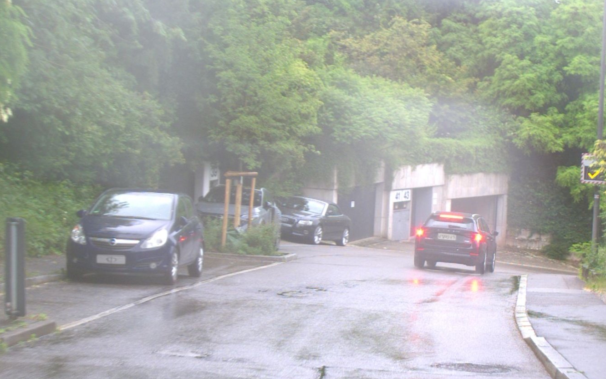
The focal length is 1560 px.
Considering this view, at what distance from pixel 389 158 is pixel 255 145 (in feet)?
77.4

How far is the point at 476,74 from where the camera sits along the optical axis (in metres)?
72.0

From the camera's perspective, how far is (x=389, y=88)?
58.4 m

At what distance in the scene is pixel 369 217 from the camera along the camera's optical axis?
194 ft

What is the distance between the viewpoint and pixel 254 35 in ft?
122

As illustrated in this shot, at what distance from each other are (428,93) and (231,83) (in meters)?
26.3

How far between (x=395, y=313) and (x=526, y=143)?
161ft

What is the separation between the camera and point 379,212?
198 feet

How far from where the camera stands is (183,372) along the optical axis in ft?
47.9

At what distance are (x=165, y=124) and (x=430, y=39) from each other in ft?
112

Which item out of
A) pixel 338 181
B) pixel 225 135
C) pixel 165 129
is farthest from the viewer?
pixel 338 181

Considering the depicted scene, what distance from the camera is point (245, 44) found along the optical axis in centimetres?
3454

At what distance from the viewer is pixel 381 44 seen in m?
65.1

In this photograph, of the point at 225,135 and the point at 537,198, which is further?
the point at 537,198

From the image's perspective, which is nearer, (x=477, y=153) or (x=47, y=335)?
(x=47, y=335)

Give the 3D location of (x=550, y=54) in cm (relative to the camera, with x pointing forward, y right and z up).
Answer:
(6978, 1098, 596)

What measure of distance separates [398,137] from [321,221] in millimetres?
9729

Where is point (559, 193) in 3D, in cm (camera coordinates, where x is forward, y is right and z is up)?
(7026, 1148, -19)

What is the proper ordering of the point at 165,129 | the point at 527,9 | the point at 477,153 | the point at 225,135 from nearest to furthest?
the point at 165,129, the point at 225,135, the point at 477,153, the point at 527,9

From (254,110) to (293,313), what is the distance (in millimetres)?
18990

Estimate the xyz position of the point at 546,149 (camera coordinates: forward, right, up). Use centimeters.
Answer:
(7244, 1124, 183)

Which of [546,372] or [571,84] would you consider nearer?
[546,372]

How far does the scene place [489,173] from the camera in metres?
67.6
